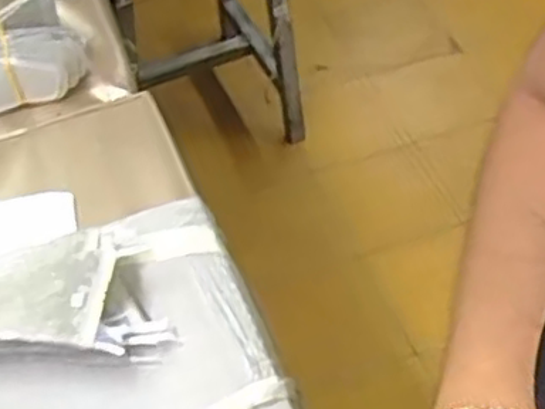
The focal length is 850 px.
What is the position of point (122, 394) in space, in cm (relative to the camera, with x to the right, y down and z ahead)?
(-7.7, 9.8, 43.0)

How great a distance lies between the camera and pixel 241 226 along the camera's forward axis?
1.387 meters

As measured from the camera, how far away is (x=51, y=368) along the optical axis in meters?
0.433

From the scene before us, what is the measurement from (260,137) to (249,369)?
1144mm

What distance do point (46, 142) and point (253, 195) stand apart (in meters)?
0.890

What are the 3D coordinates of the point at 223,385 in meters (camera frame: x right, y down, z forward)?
(-0.025, 0.093, 0.434)

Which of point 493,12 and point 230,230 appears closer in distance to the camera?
point 230,230

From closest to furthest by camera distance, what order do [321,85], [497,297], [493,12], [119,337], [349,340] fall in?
[497,297] < [119,337] < [349,340] < [321,85] < [493,12]

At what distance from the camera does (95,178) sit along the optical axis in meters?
0.556

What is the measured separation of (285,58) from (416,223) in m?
0.347

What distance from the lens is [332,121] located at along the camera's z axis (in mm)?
1547

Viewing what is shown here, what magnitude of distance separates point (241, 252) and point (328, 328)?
0.183 metres

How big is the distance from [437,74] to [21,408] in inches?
55.14

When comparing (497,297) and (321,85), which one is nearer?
(497,297)

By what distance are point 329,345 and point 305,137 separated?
38.5 cm

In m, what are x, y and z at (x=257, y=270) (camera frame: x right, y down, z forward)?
(-0.025, 0.106, 1.359)

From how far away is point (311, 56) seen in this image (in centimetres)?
168.7

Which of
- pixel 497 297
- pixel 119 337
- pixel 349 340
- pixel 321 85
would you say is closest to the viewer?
pixel 497 297

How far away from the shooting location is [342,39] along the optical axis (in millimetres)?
1761

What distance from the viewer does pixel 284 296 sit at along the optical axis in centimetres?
135.7

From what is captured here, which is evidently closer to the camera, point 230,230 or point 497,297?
point 497,297

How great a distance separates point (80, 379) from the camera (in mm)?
432

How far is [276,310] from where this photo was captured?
1.351 m
